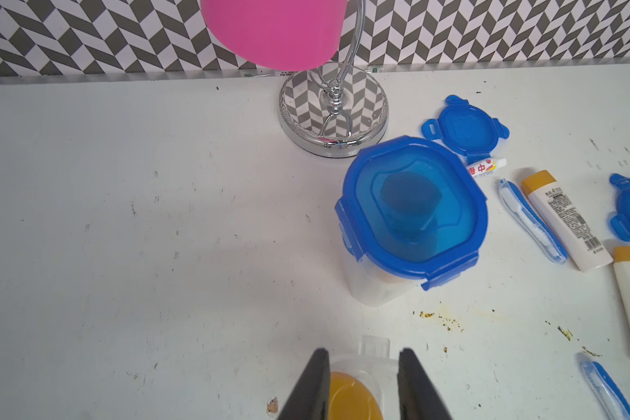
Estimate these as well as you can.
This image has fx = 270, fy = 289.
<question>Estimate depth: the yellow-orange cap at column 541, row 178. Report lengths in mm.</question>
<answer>341 mm.</answer>
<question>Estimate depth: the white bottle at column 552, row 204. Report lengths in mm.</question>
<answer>326 mm.</answer>
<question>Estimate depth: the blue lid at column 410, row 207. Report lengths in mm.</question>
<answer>164 mm.</answer>
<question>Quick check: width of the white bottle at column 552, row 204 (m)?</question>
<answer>0.035 m.</answer>
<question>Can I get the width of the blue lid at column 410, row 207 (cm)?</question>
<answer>8.4 cm.</answer>
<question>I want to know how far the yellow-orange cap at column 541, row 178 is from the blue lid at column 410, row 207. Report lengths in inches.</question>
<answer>10.5 in.</answer>
